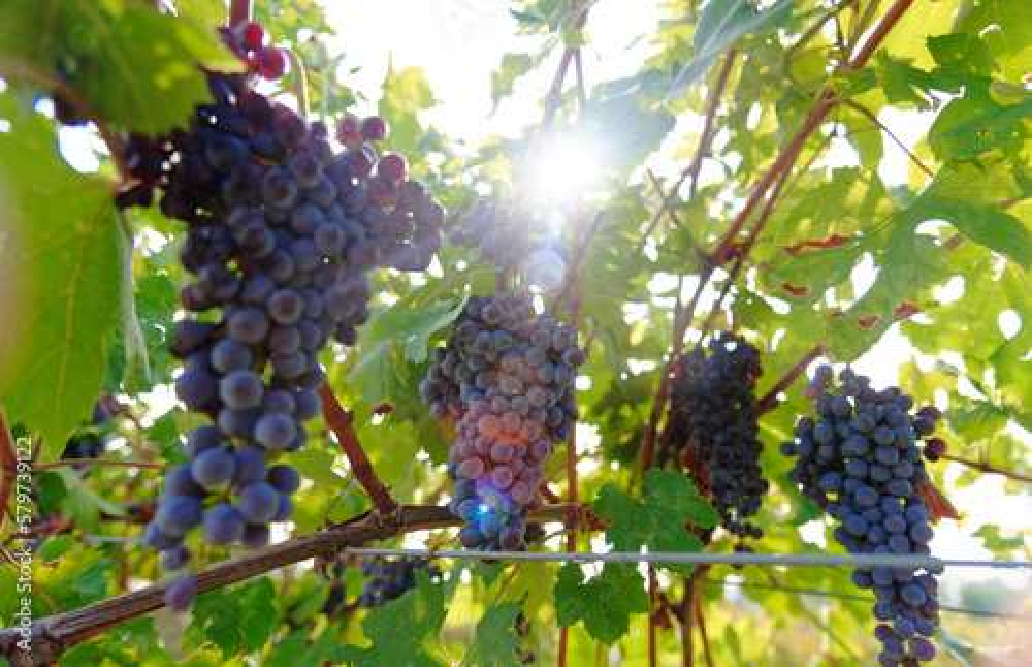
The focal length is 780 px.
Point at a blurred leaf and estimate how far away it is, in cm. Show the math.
Position in the image: (657, 517)
Edge pixels: (593, 513), (719, 519)
Size in pixels = √((719 - 593)² + (519 - 513)²) = 126 px
Real size ≈ 8.4 cm
Distance from the camera = focal length · real size / size in pixels = 780 · 8.4 / 126 = 52.0 cm
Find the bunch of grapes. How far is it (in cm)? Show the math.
Position in the image: (267, 288)
Edge pixels: (184, 606), (279, 56)
Size in pixels = √((279 - 184)² + (606 - 56)²) = 558 px
Real size ≈ 22.7 cm
Distance from the camera = focal length · real size / size in pixels = 780 · 22.7 / 558 = 31.7 cm
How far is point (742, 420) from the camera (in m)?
0.653
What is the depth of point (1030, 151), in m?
0.522
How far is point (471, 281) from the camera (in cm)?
53.1
